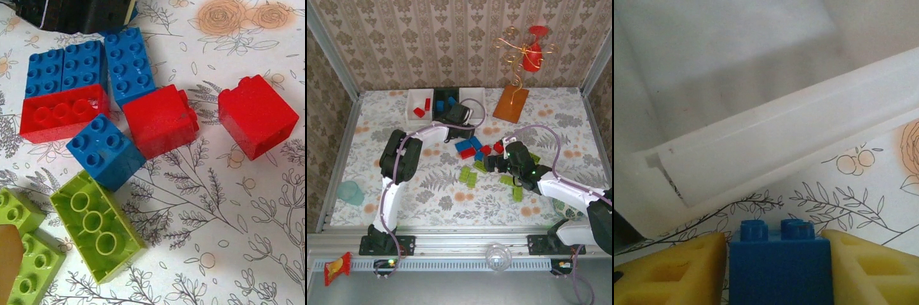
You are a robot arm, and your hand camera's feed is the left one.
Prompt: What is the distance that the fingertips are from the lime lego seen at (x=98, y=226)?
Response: The fingertips are 10.2 centimetres from the lime lego seen at (x=98, y=226).

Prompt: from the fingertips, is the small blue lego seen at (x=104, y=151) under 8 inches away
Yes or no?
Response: yes

